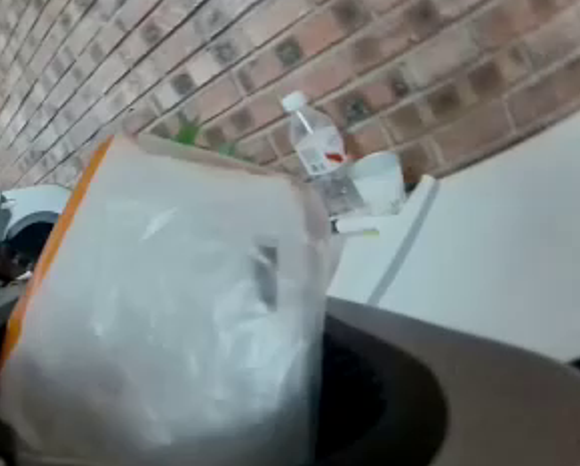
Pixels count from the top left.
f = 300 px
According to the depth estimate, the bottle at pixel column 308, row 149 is forty-six centimetres from the camera.
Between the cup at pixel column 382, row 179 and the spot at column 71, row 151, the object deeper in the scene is the spot at column 71, row 151.
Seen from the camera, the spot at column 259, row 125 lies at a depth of fifty-two centimetres.
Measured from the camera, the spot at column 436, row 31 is thirty-eight centimetres away.
